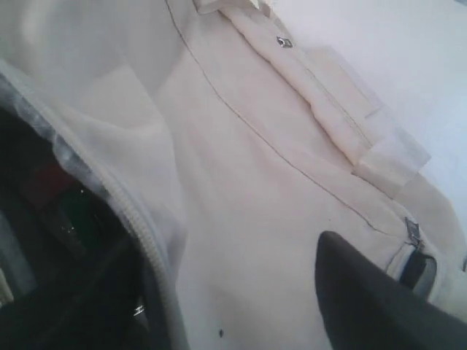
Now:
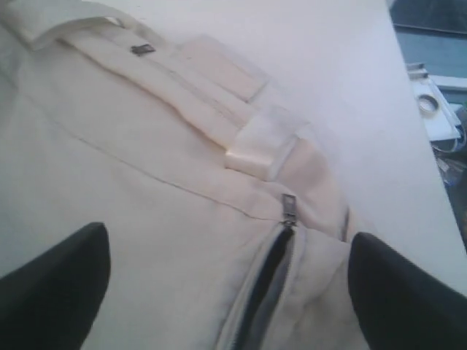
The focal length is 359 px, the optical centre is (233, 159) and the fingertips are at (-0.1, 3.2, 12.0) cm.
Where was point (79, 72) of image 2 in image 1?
[232, 44]
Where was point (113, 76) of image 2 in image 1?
[258, 57]
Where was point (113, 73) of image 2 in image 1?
[259, 54]
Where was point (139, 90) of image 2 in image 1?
[279, 77]
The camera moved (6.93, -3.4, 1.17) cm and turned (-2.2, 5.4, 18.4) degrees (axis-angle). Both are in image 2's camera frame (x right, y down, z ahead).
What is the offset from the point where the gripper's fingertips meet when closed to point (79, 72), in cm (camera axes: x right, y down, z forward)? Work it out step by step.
Match in image 1: (232, 44)
Lens distortion: small
Corrected for the turn = (232, 44) rotated by (2.2, -5.4, -18.4) degrees = (159, 39)
Shift in x = 159 - 79 = 80 px
Pixels from centre = 159 - 233 = -74 px
Depth = (focal length * move right - pixels from centre * move ahead) / shift = (359 * 6.93 - (-74) * 1.17) / 80 = (2487.87 - (-86.58)) / 80 = 2574.45 / 80 = 32.2 cm
Right of the camera ≈ -13.6 cm
Down from the camera ≈ -7.7 cm
Offset = (right, down, depth) - fingertips = (-13.6, -7.7, 32.2) - (-0.1, 3.2, 12.0) = (-13.5, -10.9, 20.2) cm
Between the fingers? no
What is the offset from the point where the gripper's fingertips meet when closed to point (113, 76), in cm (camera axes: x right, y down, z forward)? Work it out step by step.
Match in image 1: (258, 57)
Lens distortion: small
Corrected for the turn = (258, 57) rotated by (2.2, -5.4, -18.4) degrees = (189, 45)
Shift in x = 189 - 113 = 76 px
Pixels from centre = 189 - 233 = -44 px
Depth = (focal length * move right - pixels from centre * move ahead) / shift = (359 * 6.93 - (-44) * 1.17) / 76 = (2487.87 - (-51.48)) / 76 = 2539.35 / 76 = 33.4 cm
Right of the camera ≈ -11.0 cm
Down from the camera ≈ -7.7 cm
Offset = (right, down, depth) - fingertips = (-11.0, -7.7, 33.4) - (-0.1, 3.2, 12.0) = (-10.9, -10.9, 21.4) cm
Between the fingers? no
